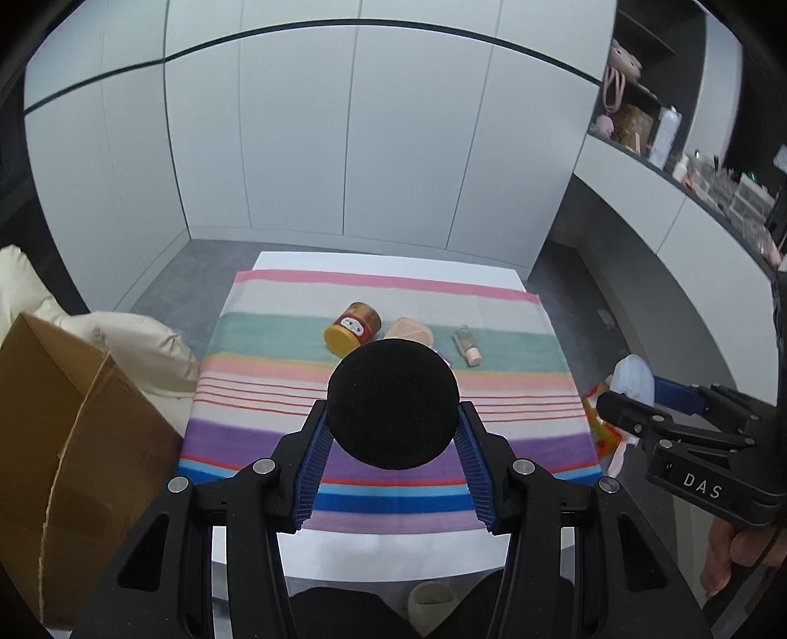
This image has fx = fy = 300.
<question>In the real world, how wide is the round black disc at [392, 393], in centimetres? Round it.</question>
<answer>Approximately 5 cm.</answer>
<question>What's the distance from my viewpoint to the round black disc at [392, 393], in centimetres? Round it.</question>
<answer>It's 11 cm away.</answer>
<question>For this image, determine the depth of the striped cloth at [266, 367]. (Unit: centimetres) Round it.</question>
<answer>Somewhere near 39 cm.</answer>
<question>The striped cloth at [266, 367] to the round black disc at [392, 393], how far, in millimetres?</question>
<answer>Just about 331 mm.</answer>
